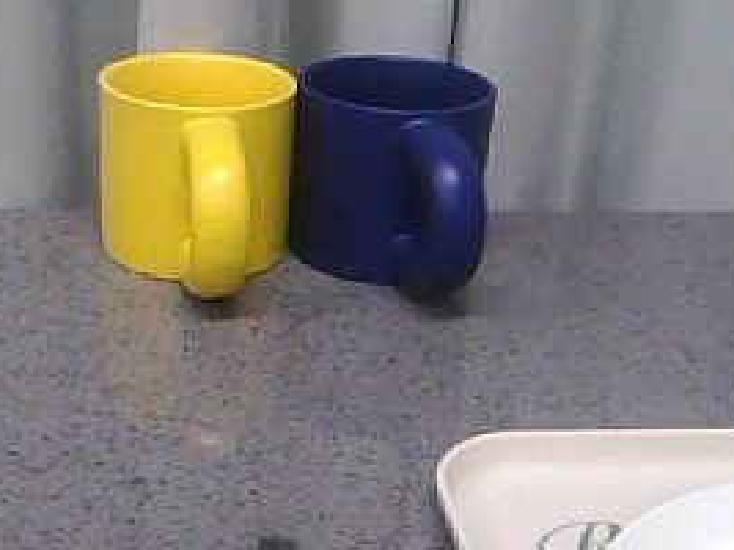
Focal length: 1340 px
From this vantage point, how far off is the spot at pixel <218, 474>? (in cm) ~45.5 cm
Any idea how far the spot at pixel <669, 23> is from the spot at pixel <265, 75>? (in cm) ~20.3 cm
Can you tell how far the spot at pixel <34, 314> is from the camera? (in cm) ~55.6 cm
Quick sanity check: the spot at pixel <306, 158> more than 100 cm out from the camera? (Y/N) N
